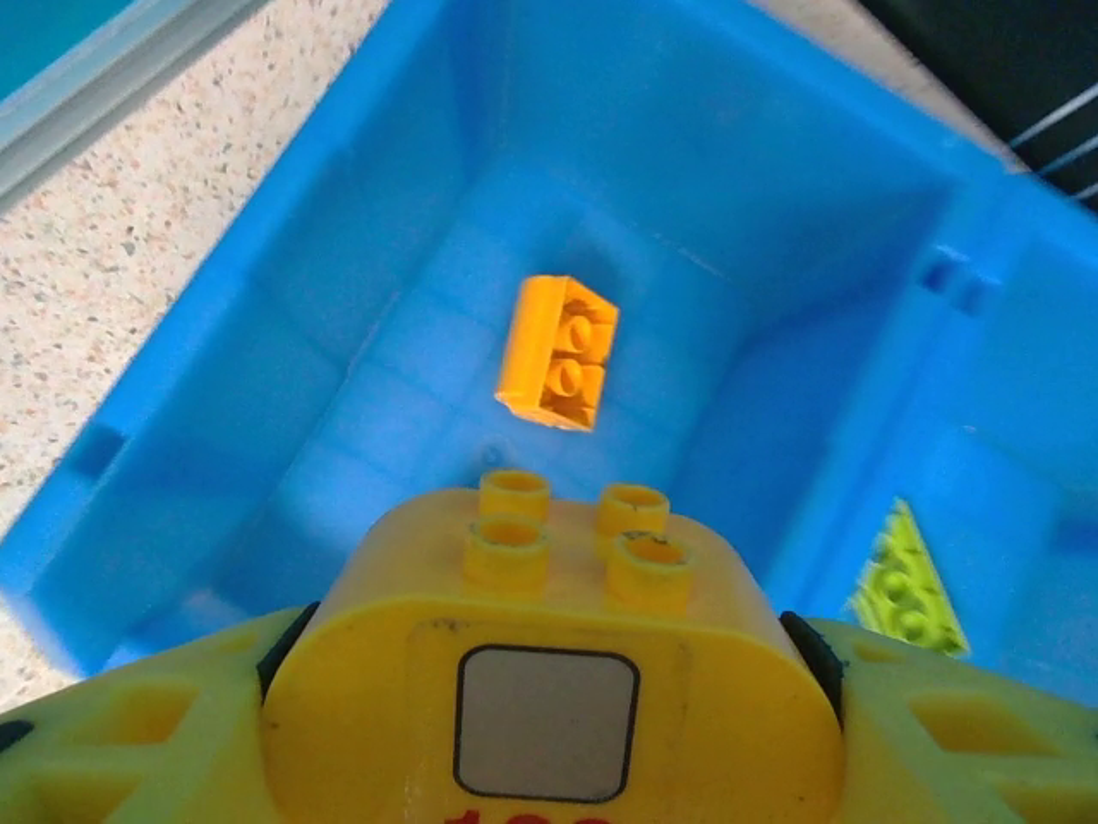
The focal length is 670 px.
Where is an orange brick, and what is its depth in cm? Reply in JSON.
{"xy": [560, 351], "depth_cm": 23.7}
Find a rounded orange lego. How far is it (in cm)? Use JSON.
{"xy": [558, 678], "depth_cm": 6.6}
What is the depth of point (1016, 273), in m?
0.181
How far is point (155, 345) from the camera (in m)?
0.142
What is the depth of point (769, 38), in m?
0.167
